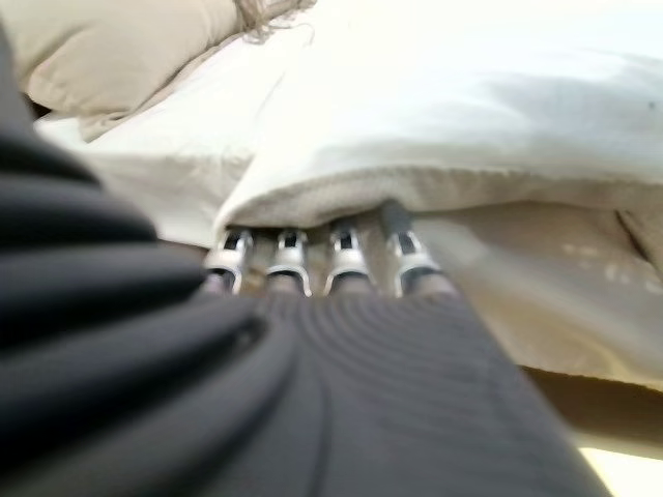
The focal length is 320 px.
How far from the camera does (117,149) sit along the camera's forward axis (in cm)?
42.7

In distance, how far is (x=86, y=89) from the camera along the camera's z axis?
0.477 m

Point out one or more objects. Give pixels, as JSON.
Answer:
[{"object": "pillow", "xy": [114, 51]}]

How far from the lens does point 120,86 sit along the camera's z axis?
477 mm

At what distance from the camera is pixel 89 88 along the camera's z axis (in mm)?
477

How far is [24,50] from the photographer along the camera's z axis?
1.530 feet

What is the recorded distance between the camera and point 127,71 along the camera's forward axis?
0.478 metres
